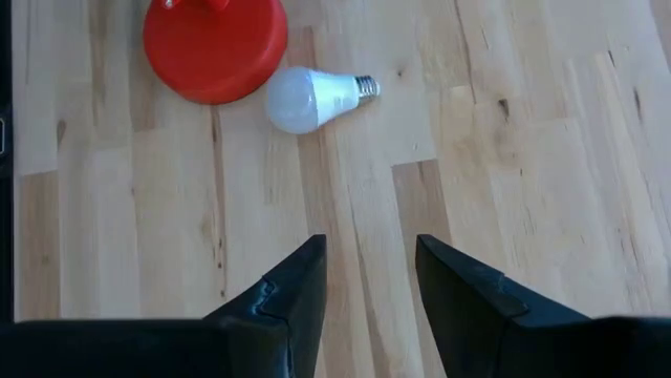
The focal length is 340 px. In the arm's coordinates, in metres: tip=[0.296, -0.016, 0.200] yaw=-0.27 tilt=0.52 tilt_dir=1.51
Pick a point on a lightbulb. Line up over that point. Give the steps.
Lightbulb: at (312, 98)
Going straight down, the gripper lands at: (379, 243)
Gap right in the picture: about -0.053 m
Gap up in the picture: about 0.121 m
Picture right, in the arm's axes = (cos(yaw), sin(yaw)) = (cos(-0.27), sin(-0.27)) = (0.964, -0.267)
Picture up, in the arm's axes = (-sin(yaw), cos(yaw)) = (0.267, 0.964)
Move = gap right * picture right + gap up * picture up = -0.053 * (0.964, -0.267) + 0.121 * (0.267, 0.964) = (-0.019, 0.131) m
Goal = tip + move = (0.296, -0.016) + (-0.019, 0.131) = (0.277, 0.115) m
Distance to move = sqrt((-0.019)^2 + 0.131^2) = 0.132 m
Lined up to begin with (within 0.02 m)? 0.132 >= 0.02, so no
